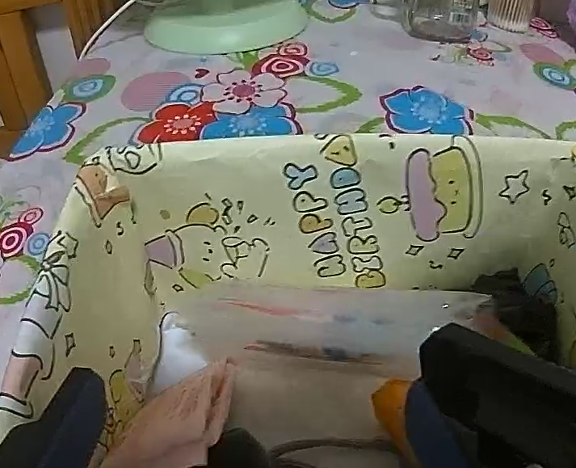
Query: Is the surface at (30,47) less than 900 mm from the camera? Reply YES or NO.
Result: YES
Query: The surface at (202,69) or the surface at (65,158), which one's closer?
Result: the surface at (65,158)
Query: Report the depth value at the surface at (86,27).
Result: 560 mm
